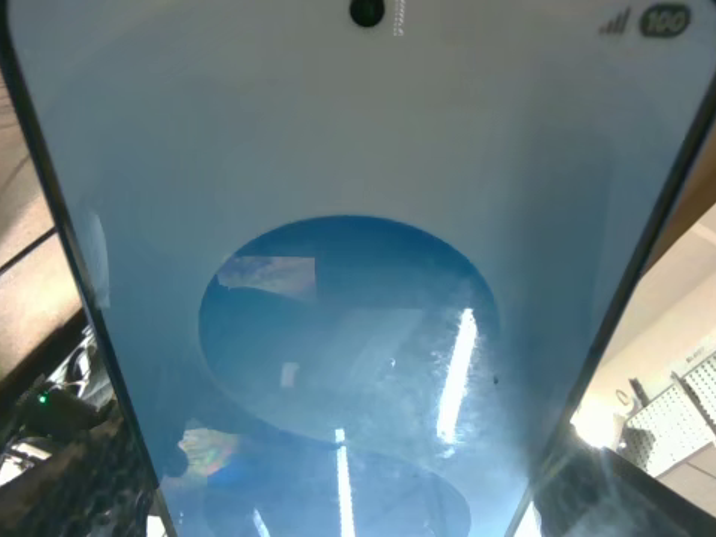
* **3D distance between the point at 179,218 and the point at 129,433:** 5 cm
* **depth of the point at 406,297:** 7 cm
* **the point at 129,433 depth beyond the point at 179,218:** 2 cm
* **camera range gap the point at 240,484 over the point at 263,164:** 3 cm
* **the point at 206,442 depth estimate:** 8 cm
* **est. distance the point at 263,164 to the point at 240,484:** 6 cm
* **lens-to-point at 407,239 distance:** 6 cm
